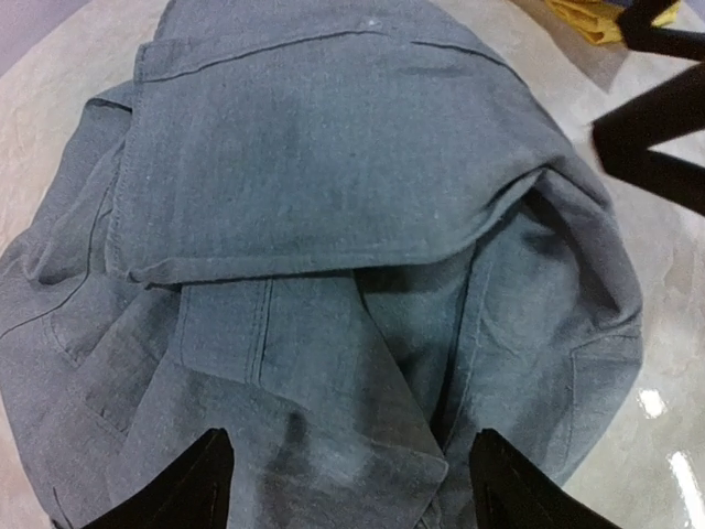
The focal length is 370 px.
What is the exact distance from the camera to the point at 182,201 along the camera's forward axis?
0.162 metres

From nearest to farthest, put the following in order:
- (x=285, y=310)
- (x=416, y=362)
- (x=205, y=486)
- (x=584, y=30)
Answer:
(x=205, y=486) < (x=285, y=310) < (x=416, y=362) < (x=584, y=30)

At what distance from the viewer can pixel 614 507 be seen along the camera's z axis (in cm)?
15.3

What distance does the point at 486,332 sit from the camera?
164 millimetres

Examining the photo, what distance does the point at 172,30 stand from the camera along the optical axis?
0.200 metres

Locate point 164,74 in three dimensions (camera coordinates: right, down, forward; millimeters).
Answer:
(-108, -108, 183)

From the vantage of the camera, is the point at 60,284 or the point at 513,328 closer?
the point at 513,328

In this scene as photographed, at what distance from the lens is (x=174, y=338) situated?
0.540 feet

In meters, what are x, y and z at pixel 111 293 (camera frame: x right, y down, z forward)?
(-0.138, 0.020, 0.187)

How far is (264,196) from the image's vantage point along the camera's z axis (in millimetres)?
149

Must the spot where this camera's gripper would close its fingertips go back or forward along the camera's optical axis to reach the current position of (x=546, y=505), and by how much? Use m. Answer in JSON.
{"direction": "back", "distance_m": 0.038}

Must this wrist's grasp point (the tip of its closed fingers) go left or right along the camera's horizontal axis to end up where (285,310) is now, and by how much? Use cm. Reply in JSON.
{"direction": "left", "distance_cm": 2.5}

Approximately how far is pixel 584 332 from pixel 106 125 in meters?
0.311

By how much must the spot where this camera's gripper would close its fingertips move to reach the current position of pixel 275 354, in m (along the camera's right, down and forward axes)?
(-0.029, -0.016, 0.047)

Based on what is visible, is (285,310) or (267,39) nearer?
(285,310)

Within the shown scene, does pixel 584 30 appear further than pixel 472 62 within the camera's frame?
Yes

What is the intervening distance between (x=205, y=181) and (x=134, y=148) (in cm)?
5.4

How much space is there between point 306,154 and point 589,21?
25.1cm

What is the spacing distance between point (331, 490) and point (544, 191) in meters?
0.156

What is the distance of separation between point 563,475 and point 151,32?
39.5cm

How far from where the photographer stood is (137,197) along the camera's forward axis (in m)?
0.162

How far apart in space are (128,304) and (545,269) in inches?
8.42

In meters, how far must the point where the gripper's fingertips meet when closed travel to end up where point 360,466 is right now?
0.065

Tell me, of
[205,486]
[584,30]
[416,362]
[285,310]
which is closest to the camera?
[205,486]

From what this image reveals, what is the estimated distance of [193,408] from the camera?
16.2 centimetres

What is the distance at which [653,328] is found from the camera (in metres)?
0.176

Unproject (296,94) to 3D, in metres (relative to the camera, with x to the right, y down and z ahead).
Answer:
(-0.025, -0.076, 0.162)
